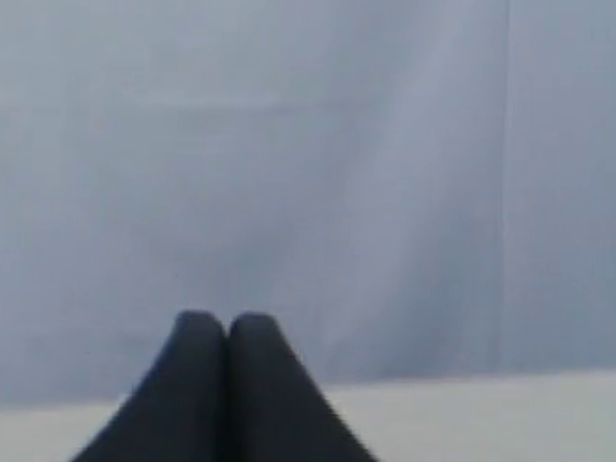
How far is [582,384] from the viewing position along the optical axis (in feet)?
2.291

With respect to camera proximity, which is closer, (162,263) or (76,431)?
(76,431)

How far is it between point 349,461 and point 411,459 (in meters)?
0.558

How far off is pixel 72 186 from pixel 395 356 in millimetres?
420

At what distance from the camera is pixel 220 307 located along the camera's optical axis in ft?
3.511

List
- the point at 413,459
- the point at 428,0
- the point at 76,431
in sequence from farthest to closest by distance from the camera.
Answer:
the point at 428,0 → the point at 76,431 → the point at 413,459

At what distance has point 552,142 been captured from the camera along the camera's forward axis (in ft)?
3.237

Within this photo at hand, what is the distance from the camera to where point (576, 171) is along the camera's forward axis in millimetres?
996

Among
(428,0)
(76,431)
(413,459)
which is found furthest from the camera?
(428,0)

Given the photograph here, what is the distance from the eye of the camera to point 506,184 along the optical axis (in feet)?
3.295

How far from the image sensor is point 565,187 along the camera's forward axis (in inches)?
39.44

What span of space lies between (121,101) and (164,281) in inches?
8.58

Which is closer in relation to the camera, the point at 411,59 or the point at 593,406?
the point at 593,406

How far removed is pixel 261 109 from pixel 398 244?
21.7 centimetres

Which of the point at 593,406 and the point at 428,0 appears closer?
the point at 593,406

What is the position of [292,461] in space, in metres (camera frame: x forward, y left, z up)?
(0.083, 0.002, -0.020)

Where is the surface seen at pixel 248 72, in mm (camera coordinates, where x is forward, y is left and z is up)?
(980, 64, 174)

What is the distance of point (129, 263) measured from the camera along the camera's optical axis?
1.038 metres

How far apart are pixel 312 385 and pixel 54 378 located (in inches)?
40.32

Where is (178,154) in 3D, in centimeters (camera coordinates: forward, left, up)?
(100.7, 14.5, 8.5)

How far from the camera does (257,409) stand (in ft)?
0.309

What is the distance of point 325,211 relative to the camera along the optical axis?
3.388ft

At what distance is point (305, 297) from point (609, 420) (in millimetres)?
468
